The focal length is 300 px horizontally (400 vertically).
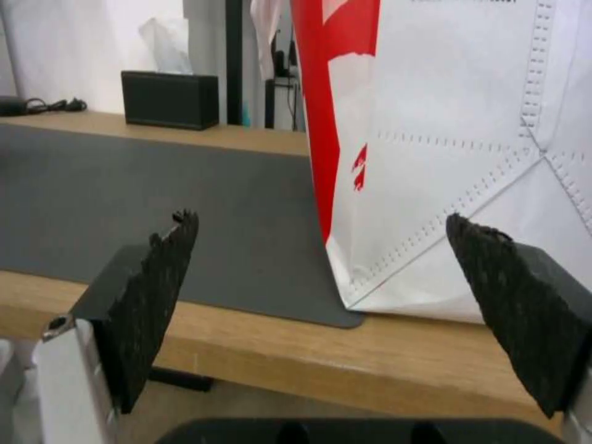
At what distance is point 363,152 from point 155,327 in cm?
14.6

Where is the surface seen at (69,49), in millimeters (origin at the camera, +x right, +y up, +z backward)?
(-660, 376, -868)

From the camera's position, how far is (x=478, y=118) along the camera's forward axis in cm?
17.5

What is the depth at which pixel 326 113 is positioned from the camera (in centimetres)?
21.3

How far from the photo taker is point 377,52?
0.597 feet

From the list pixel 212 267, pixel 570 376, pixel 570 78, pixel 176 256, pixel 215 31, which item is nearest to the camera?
pixel 570 376

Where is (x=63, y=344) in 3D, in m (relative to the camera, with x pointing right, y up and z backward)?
(-0.054, -0.021, -0.069)

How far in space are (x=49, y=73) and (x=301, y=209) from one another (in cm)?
96.7

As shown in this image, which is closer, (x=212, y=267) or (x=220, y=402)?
(x=212, y=267)

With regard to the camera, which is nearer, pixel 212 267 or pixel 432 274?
pixel 432 274

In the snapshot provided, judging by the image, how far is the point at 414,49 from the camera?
0.18m

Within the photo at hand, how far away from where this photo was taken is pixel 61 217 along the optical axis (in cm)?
34.9

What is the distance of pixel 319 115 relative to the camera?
8.64 inches

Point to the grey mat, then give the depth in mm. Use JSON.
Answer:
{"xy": [123, 197], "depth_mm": 397}

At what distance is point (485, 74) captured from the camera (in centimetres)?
17.1

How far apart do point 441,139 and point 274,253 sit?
17.1 centimetres

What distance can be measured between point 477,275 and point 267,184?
37.9 centimetres

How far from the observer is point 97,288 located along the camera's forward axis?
0.275 feet
